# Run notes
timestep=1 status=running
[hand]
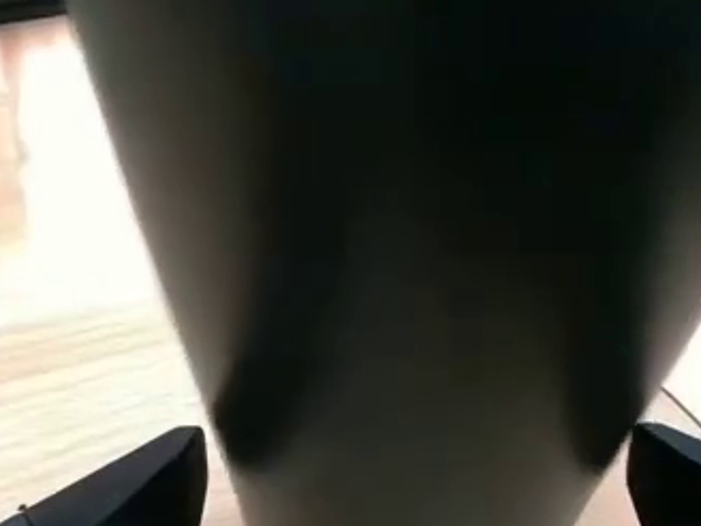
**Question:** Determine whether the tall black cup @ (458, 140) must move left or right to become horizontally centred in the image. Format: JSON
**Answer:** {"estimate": "left"}

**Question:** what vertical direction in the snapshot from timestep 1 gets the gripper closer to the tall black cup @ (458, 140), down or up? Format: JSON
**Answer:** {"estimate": "up"}

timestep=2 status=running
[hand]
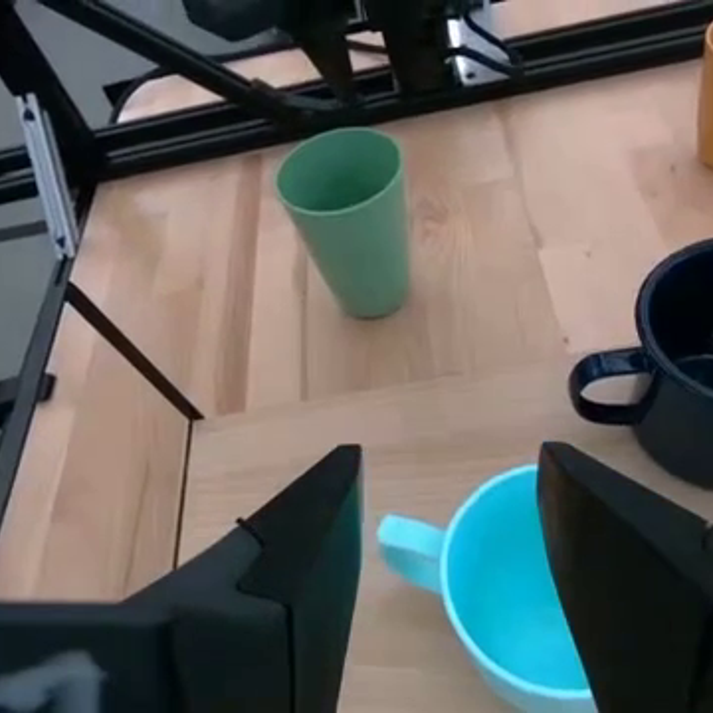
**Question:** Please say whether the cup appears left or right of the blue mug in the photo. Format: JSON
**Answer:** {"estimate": "left"}

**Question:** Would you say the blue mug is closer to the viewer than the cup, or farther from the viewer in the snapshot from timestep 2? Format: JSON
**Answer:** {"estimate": "closer"}

